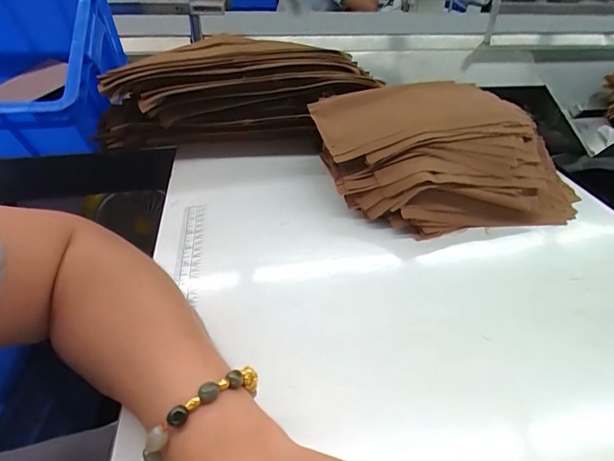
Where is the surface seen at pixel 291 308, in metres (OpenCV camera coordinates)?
(-0.021, 0.104, 0.504)

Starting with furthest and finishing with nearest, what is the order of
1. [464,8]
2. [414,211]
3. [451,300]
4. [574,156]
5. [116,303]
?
[464,8] > [574,156] > [451,300] > [414,211] > [116,303]

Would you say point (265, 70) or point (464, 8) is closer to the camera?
point (265, 70)

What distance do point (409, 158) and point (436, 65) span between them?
26.10 inches

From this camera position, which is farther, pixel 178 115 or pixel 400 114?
pixel 178 115

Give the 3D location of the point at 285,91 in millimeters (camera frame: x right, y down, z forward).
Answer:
(-29, -190, 516)

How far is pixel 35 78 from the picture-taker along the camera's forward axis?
0.866m

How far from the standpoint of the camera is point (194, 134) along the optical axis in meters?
0.524

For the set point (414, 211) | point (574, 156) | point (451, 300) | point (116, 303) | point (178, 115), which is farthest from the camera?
point (574, 156)

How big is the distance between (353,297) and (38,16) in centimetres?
71.0

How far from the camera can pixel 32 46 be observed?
690mm

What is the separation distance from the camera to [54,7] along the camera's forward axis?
625mm

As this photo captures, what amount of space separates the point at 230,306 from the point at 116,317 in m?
0.286

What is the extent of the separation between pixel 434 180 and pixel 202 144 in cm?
33.2

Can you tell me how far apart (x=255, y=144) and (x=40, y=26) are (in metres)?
0.457

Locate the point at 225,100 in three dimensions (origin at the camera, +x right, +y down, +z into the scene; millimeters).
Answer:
(-106, -170, 492)

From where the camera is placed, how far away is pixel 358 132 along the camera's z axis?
434 millimetres

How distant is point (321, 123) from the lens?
449 millimetres

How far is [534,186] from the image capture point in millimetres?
430

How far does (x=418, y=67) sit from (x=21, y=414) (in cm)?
105.0

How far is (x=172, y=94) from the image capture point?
469 millimetres

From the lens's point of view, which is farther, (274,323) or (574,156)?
(574,156)

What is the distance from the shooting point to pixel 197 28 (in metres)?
0.826
